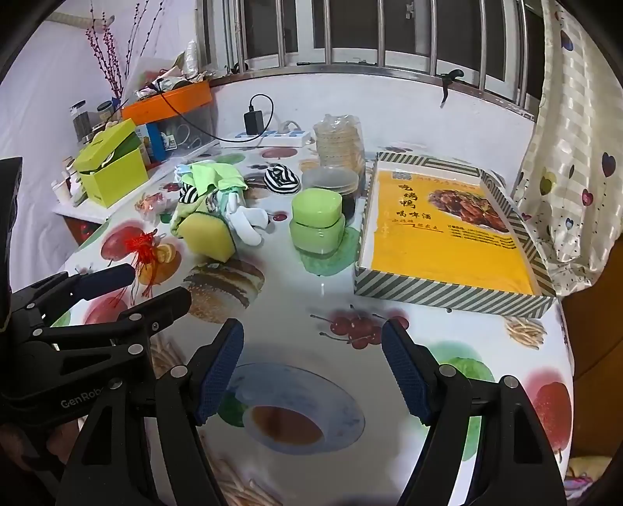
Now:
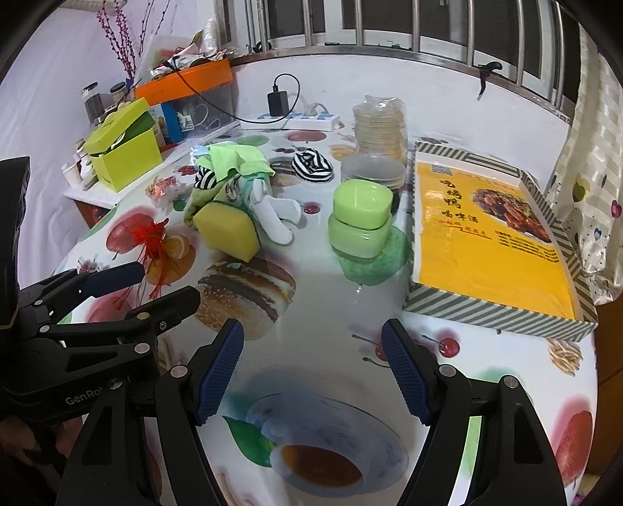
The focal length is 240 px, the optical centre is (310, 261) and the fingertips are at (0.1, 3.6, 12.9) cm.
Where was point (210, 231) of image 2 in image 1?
[193, 238]
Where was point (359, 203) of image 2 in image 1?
[313, 207]
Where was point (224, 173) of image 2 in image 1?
[204, 188]
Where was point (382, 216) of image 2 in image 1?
[333, 216]
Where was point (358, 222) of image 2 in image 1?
[313, 223]
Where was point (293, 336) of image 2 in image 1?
[262, 318]
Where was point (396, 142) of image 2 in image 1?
[351, 154]
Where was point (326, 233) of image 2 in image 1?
[289, 235]
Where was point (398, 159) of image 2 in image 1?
[354, 168]
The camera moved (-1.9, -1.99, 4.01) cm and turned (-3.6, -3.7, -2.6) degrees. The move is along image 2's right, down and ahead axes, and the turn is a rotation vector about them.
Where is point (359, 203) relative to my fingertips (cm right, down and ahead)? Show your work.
Match in image 1: (313, 207)
Lens distortion: too large to triangulate
Estimated depth ≈ 18.2 cm
Right of the camera ≈ 3.9 cm
Down from the camera ≈ -4.5 cm
From the fingertips = (right, down, depth) - fingertips = (3.9, -4.5, 18.2) - (0.1, 3.6, 12.9) = (3.8, -8.1, 5.3) cm
If I closed now, would that point be between the fingertips? no
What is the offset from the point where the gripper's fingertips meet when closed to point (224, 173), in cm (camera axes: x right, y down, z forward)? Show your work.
Match in image 1: (204, 188)
Lens distortion: too large to triangulate
Estimated depth ≈ 25.2 cm
Right of the camera ≈ -9.9 cm
Down from the camera ≈ -10.2 cm
From the fingertips = (right, down, depth) - fingertips = (-9.9, -10.2, 25.2) - (0.1, 3.6, 12.9) = (-10.0, -13.8, 12.3) cm
If I closed now, would that point be between the fingertips? no
